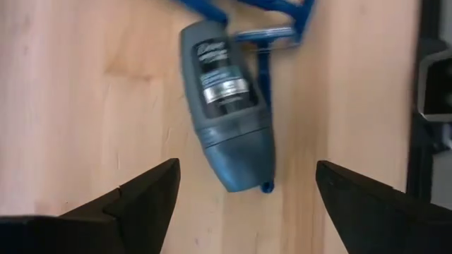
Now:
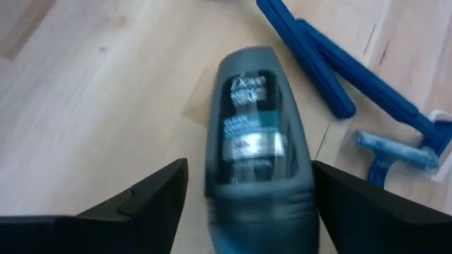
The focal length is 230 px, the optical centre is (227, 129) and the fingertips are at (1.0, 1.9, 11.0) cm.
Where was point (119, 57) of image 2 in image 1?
[40, 50]
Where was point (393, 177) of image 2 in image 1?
[276, 55]
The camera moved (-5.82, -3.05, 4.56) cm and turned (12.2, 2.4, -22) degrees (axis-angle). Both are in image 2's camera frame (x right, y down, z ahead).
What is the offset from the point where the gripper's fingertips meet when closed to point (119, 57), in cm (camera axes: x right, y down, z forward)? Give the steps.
Match in image 1: (40, 50)
Lens distortion: small
With the camera's turn undone = (40, 50) rotated by (-12.2, -2.4, 22) degrees = (72, 37)
Disparity in x = 72 - 119 = -47 px
Pixels from centre = 72 - 227 = -155 px
Depth = (focal length * move right - pixels from centre * move ahead) / disparity = (230 * (-5.82) - (-155) * 4.56) / (-47) = (-1338.6 - (-706.8)) / (-47) = -631.8 / (-47) = 13.4 cm
Right of the camera = (x - centre x) * depth / focal length = (119 - 227) * 13.4 / 230 = -6.3 cm
Down from the camera = (y - centre y) * depth / focal length = (57 - 129) * 13.4 / 230 = -4.2 cm
Offset = (right, down, depth) - fingertips = (-6.3, -4.2, 13.4) - (1.0, 1.9, 11.0) = (-7.3, -6.1, 2.4) cm
Between the fingers? no
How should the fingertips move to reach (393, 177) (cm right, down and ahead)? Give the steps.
Match in image 1: (276, 55)
Lens distortion: small
With the camera's turn undone = (276, 55) rotated by (-12.2, -2.4, 22) degrees = (279, 126)
Disparity in x = 279 - 393 = -114 px
Pixels from centre = 279 - 227 = 52 px
Depth = (focal length * move right - pixels from centre * move ahead) / disparity = (230 * (-5.82) - 52 * 4.56) / (-114) = (-1338.6 - 237.12) / (-114) = -1575.72 / (-114) = 13.8 cm
Right of the camera = (x - centre x) * depth / focal length = (393 - 227) * 13.8 / 230 = 10.0 cm
Down from the camera = (y - centre y) * depth / focal length = (177 - 129) * 13.8 / 230 = 2.9 cm
Offset = (right, down, depth) - fingertips = (10.0, 2.9, 13.8) - (1.0, 1.9, 11.0) = (9.0, 1.0, 2.8) cm
Between the fingers? no
